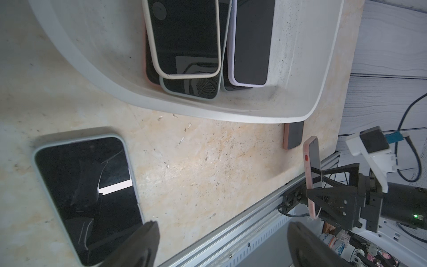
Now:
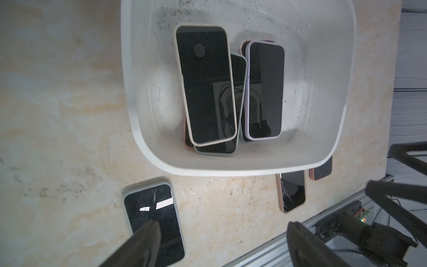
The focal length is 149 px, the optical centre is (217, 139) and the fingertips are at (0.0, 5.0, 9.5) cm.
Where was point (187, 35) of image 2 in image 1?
out of view
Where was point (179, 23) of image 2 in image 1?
out of view
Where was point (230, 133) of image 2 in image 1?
[212, 70]
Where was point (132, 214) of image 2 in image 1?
[54, 180]
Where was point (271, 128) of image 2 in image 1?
[258, 73]
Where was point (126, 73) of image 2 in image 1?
out of view
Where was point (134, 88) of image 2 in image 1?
out of view
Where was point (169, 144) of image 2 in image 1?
[120, 74]
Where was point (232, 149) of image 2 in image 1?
[213, 94]
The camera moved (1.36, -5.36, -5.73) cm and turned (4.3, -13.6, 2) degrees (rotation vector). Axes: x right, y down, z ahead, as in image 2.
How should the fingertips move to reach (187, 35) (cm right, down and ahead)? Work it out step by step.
Match in image 1: out of view, so can't triangulate
Depth by eye ≈ 19.1 cm
Right of the camera ≈ -3.9 cm
Down from the camera ≈ -12.5 cm
From the fingertips = (right, down, depth) - fingertips = (-3.9, -12.5, 19.1) - (0.0, 5.0, 9.5) = (-3.9, -17.5, 9.6) cm
Between the fingers? no
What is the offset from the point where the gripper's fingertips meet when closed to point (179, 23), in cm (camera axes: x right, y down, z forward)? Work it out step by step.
Match in image 1: out of view, so can't triangulate
Depth by eye ≈ 22.2 cm
Right of the camera ≈ -5.7 cm
Down from the camera ≈ -16.3 cm
From the fingertips = (right, down, depth) - fingertips = (-5.7, -16.3, 22.2) - (0.0, 5.0, 9.5) = (-5.7, -21.3, 12.7) cm
Between the fingers? no
